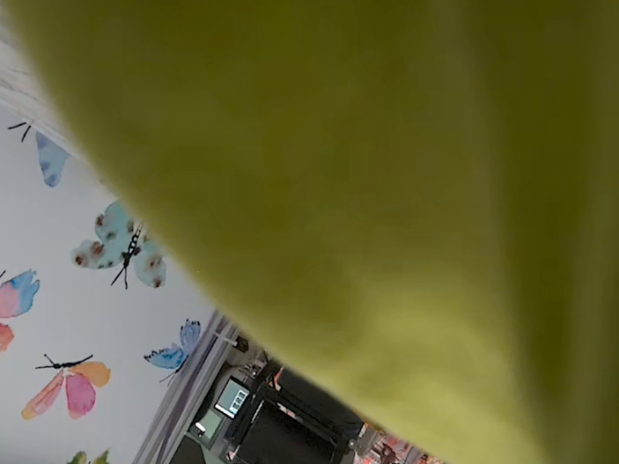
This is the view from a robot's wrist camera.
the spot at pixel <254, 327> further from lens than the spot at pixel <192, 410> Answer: No
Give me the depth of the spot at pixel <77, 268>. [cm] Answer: Around 63.5 cm
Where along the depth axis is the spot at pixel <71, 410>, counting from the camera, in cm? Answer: Around 69.5 cm
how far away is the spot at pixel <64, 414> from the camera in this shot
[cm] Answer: Around 68.7 cm
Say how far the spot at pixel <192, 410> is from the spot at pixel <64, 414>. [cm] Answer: Around 18.9 cm
